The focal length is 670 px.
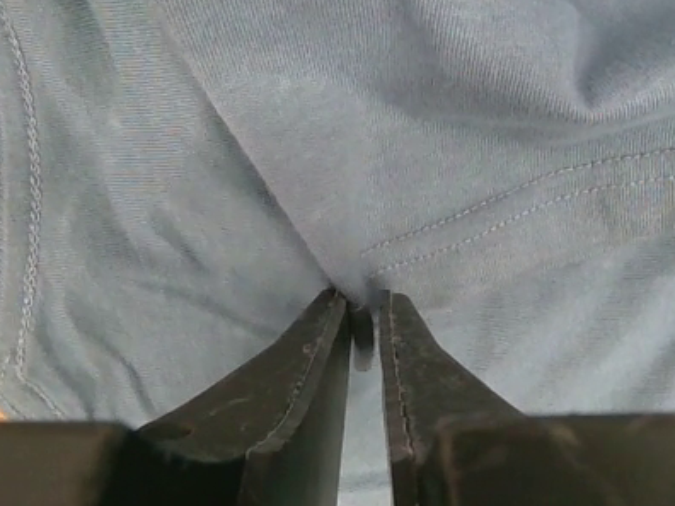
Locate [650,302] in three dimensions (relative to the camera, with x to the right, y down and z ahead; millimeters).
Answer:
(77, 12, 159)

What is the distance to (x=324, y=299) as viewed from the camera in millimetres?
142

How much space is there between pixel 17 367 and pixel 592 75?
13.5 cm

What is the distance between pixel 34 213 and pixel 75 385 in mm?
42

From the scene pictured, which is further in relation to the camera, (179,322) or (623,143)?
(179,322)

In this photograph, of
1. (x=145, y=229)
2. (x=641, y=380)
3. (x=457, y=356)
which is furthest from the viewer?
(x=641, y=380)

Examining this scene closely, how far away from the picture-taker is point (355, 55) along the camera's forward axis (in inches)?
4.84

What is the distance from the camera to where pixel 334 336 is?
0.415ft

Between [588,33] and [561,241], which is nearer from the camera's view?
[588,33]

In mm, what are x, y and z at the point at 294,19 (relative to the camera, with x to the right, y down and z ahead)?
(-8, -42, 119)

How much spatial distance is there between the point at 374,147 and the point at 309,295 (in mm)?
39

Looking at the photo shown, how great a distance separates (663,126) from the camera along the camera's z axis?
129 millimetres

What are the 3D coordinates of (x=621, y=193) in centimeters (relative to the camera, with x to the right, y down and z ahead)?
(6.1, -1.3, 13.9)

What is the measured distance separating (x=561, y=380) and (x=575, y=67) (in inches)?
3.25

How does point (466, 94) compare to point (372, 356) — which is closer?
point (466, 94)

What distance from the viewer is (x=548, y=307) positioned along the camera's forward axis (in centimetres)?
15.8

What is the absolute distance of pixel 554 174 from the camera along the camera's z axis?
139 millimetres

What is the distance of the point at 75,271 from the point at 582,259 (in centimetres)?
11.3

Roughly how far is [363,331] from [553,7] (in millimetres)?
80

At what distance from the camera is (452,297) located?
0.151 meters

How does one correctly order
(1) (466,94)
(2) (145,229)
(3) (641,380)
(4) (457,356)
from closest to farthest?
1. (4) (457,356)
2. (1) (466,94)
3. (2) (145,229)
4. (3) (641,380)

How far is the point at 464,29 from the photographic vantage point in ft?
0.374

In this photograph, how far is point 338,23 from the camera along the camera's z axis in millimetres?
119
